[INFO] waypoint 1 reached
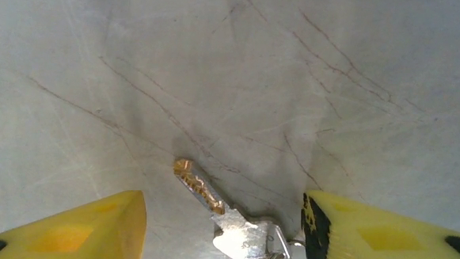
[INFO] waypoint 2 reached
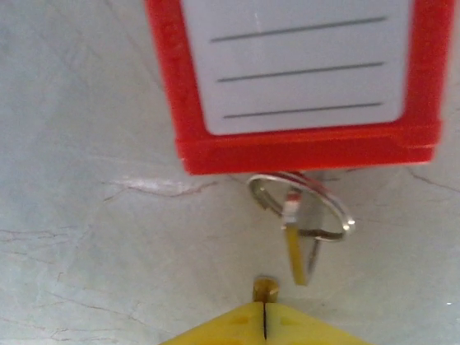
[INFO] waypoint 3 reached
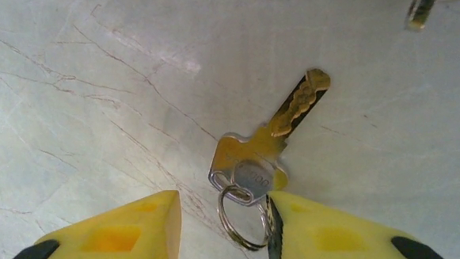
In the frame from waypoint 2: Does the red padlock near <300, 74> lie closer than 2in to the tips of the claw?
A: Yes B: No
B
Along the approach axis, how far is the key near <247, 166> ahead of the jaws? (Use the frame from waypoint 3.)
0.4in
